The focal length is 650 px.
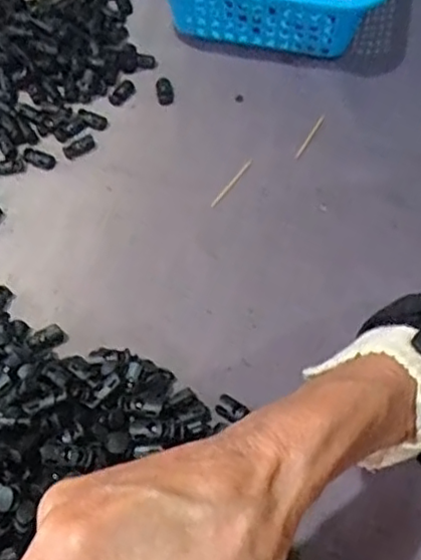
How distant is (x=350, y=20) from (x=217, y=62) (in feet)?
0.421

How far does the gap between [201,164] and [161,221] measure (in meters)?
0.072

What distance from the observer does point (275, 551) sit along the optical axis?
0.645ft

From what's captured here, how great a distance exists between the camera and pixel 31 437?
363mm

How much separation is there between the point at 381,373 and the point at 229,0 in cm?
46.0

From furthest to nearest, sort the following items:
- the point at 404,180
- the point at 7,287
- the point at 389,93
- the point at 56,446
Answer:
the point at 389,93 → the point at 404,180 → the point at 7,287 → the point at 56,446

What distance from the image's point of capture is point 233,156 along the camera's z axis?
566mm

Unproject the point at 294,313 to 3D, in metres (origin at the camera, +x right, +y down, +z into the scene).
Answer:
(0.061, 0.025, 0.476)

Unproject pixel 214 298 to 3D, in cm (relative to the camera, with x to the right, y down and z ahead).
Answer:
(0.3, 1.4, 48.1)

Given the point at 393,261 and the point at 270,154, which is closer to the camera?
the point at 393,261

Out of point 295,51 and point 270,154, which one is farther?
point 295,51

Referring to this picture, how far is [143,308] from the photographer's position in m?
0.471

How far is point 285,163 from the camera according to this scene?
561 mm

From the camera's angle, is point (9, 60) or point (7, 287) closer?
point (7, 287)

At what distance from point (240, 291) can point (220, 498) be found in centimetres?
29.3

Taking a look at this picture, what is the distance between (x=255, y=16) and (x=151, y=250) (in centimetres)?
25.7

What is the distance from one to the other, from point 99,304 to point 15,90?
24.7 centimetres

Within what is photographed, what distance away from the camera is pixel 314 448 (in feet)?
0.708

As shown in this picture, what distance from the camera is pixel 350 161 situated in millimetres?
558

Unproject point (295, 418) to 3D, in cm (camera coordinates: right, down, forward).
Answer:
(2.9, 4.8, 22.5)

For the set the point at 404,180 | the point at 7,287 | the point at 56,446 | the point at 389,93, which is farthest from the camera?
the point at 389,93

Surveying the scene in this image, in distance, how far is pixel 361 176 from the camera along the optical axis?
0.546 meters

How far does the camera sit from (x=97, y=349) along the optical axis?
44.5cm
